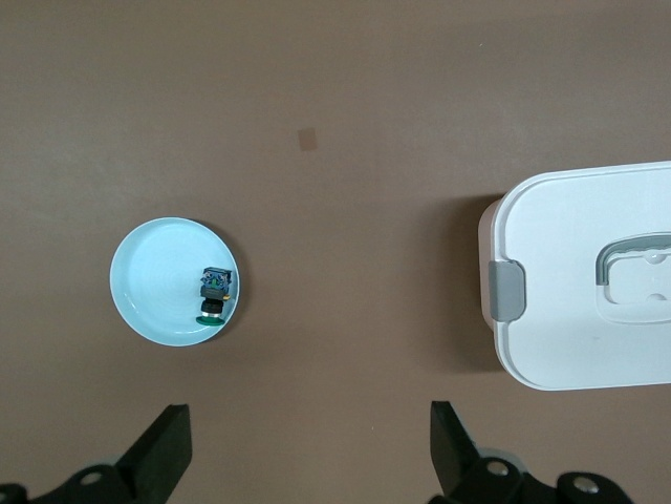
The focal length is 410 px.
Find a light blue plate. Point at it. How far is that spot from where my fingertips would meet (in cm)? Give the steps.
Where the fingertips would meet: at (313, 410), depth ≈ 16.4 cm
Light blue plate: at (159, 261), depth ≈ 58.8 cm
Forward = object depth − fingertip depth = 58.8 − 16.4 = 42.4 cm
Right of the fingertips ≈ -24.9 cm
Down from the fingertips ≈ -5.4 cm
Straight-line distance = √(forward² + right² + down²) = √(42.4² + (-24.9)² + (-5.4)²) = 49.5 cm
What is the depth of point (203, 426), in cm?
61.9
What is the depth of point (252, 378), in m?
0.608
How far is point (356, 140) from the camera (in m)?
0.562
